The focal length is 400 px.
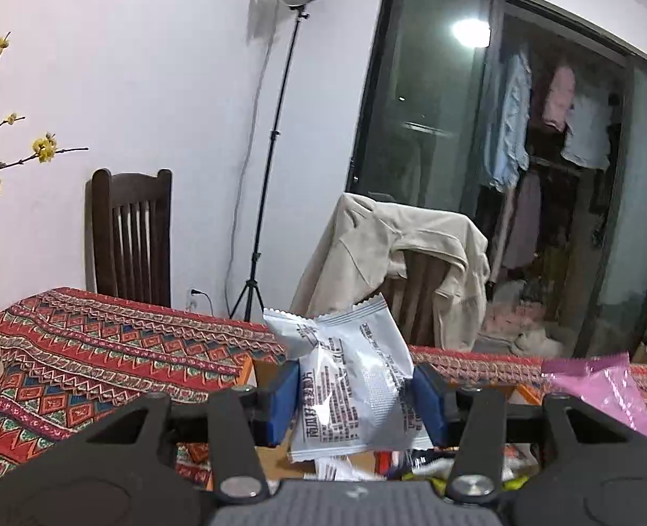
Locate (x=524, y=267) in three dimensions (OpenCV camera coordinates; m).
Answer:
(2.004, 0.040, 3.628)

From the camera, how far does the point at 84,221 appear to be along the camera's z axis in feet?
2.459

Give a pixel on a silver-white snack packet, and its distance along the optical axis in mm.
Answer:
(354,377), 142 mm

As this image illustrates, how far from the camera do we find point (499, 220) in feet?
10.105

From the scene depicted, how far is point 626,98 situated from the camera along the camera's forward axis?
187.4cm

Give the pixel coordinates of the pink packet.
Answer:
[602, 387]

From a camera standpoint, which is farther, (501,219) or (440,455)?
(501,219)

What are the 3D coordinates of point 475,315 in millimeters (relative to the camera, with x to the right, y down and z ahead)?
(493, 169, 1223)

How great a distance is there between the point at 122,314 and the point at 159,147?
614 mm

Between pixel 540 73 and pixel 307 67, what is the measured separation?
1.851 meters

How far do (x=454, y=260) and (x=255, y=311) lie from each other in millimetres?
1077

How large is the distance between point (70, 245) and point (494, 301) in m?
3.613

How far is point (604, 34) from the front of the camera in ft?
5.662

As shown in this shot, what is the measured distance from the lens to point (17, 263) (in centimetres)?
53.9

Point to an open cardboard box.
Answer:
(267, 372)

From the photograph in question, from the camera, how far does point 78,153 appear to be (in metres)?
0.677

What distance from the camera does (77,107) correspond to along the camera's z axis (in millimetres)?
631

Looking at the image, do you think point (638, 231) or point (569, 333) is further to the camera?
point (569, 333)

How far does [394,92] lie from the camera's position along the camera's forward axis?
1.971 metres
